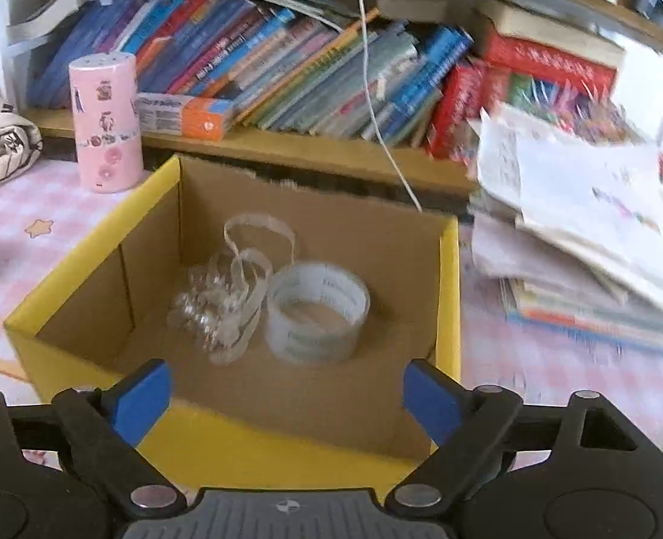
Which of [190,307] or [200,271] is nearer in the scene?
[190,307]

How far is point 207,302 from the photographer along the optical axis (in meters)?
0.368

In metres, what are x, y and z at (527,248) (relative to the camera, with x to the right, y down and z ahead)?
(0.198, -0.020, 0.421)

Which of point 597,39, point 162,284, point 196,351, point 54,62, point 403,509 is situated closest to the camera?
point 403,509

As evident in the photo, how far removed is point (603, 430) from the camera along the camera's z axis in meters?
0.075

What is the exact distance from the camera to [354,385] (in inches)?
13.63

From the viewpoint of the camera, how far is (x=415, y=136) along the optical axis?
0.608 m

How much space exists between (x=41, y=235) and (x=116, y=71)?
0.661ft

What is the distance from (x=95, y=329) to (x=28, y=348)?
0.089m

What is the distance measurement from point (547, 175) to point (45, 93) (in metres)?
0.717

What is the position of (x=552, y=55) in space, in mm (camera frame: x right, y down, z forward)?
(307, -283, 507)

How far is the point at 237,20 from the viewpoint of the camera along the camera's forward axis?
50.6 cm

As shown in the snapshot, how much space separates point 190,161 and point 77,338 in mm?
172

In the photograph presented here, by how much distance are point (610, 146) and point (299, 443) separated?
22.02 inches

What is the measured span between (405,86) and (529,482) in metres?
0.572

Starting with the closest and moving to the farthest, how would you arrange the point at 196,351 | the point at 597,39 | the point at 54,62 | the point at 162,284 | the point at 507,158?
the point at 196,351, the point at 162,284, the point at 507,158, the point at 597,39, the point at 54,62

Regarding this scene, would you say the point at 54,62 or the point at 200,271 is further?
the point at 54,62

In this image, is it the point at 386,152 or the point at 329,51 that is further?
the point at 386,152

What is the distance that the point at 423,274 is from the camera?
36.7 cm

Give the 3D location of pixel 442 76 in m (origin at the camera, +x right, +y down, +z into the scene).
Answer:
(0.151, -0.252, 0.541)

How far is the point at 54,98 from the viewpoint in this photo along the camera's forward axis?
1.888 ft

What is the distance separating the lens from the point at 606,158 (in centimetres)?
50.1

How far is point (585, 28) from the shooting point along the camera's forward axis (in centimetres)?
48.6
